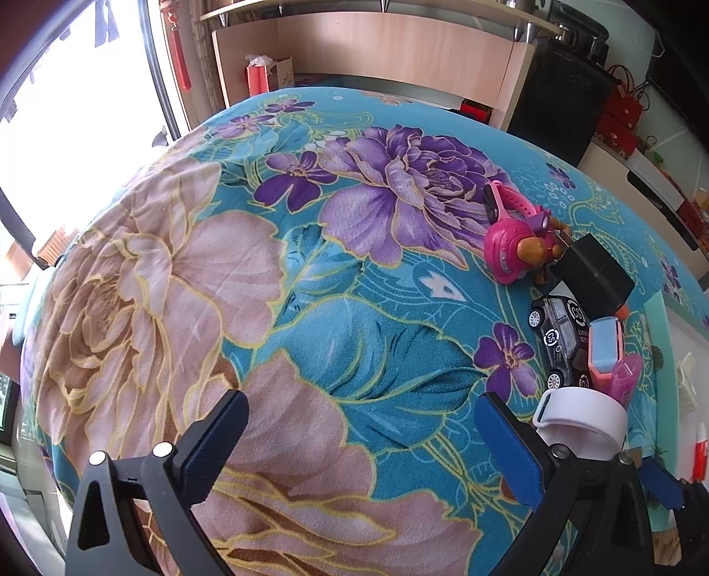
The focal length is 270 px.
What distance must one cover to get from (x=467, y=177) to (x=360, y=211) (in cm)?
11.9

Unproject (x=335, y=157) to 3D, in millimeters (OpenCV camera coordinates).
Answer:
(-21, -136, 212)

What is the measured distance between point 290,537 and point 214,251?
0.175 metres

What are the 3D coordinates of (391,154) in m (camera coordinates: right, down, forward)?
(0.030, -0.150, 0.225)

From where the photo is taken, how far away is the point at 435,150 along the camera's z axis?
0.772 feet

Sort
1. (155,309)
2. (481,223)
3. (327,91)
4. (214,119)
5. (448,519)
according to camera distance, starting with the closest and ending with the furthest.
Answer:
(448,519), (155,309), (481,223), (214,119), (327,91)

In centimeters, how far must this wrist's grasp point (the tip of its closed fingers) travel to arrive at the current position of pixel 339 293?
5.1

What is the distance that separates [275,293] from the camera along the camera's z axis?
14.9cm

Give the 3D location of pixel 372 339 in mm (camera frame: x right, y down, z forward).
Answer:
(6, 14, 139)

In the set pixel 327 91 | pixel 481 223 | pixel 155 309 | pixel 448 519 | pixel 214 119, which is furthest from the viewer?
pixel 327 91

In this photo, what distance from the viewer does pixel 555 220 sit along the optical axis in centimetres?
15.0

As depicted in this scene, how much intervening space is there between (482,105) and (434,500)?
1505mm

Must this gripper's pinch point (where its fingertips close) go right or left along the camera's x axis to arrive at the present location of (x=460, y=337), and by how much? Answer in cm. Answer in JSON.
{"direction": "right", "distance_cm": 5.5}

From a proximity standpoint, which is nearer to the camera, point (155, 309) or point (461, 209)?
point (155, 309)

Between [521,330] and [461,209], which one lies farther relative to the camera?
[461,209]

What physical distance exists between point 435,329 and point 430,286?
2.8cm

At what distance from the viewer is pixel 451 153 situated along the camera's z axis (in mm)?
235

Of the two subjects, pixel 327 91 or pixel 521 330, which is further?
pixel 327 91

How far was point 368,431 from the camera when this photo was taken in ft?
0.385

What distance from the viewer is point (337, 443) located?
11.4 cm

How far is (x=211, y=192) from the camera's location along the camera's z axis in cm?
18.2

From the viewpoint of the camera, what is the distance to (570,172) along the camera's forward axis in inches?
9.76

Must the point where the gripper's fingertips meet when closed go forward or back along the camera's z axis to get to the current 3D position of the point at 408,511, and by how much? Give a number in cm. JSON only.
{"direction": "back", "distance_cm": 3.1}

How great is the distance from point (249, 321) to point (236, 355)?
0.79 inches

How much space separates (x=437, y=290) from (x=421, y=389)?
0.060m

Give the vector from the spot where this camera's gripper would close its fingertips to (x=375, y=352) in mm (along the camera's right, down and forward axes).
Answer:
(8, -15, 5)

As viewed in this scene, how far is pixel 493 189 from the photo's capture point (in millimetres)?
187
